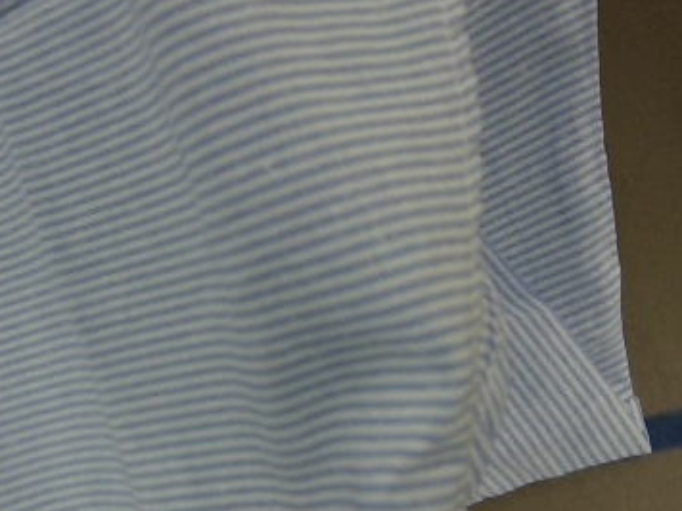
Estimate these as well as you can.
**What's the range from the camera to the spot at pixel column 550, row 245?**
8.8 in

**How far off is the spot at pixel column 112, row 219 from whoever took this picture?**
7.8 in

**Compared with the spot at pixel column 108, row 376, is the spot at pixel column 326, row 56 farther from the camera? True or false?**
false

**Could you estimate how far the spot at pixel column 591, row 496 is from the camera?**
9.3 in

